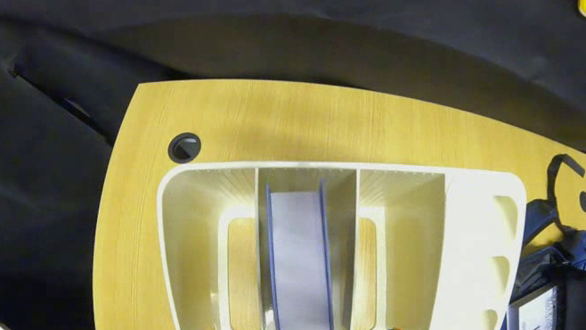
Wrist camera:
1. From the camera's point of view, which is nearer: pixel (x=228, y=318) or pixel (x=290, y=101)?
Pixel (x=228, y=318).
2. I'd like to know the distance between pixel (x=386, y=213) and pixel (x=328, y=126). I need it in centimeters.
~16.9 cm.
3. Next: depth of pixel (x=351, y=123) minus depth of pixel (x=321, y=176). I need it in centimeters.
~19.3 cm.
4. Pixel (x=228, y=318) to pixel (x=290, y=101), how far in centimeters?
~37.3 cm.
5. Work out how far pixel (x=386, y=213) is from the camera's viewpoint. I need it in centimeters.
~36.4 cm.
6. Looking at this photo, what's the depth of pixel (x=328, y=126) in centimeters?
~42.0 cm.
